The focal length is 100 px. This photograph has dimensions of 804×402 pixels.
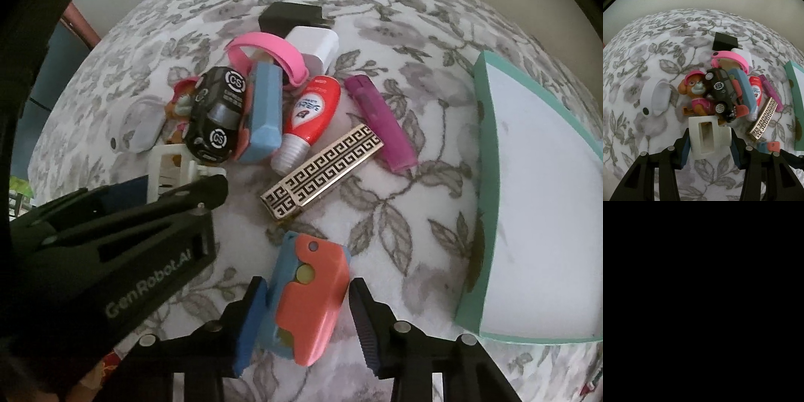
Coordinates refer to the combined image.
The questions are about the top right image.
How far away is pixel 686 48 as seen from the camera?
0.607ft

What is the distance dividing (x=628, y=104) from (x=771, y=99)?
0.860 feet

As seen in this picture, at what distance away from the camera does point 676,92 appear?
150mm

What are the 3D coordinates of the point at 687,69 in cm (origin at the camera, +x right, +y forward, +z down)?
(-3.0, 16.5, -5.6)

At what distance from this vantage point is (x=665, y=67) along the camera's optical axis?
0.167 metres

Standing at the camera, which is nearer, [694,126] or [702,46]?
[694,126]

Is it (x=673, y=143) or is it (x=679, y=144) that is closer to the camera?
(x=679, y=144)

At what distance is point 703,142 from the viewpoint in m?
0.103

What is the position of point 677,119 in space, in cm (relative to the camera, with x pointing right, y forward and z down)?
(-3.9, 13.5, 2.8)

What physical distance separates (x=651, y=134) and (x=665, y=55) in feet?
0.517

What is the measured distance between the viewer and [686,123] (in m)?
0.134

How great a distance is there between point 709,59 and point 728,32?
137 millimetres

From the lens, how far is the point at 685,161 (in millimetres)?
75

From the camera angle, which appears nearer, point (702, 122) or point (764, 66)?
point (702, 122)

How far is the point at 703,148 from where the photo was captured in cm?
9.9

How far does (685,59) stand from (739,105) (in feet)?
0.437

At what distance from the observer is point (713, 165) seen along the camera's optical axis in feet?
0.370
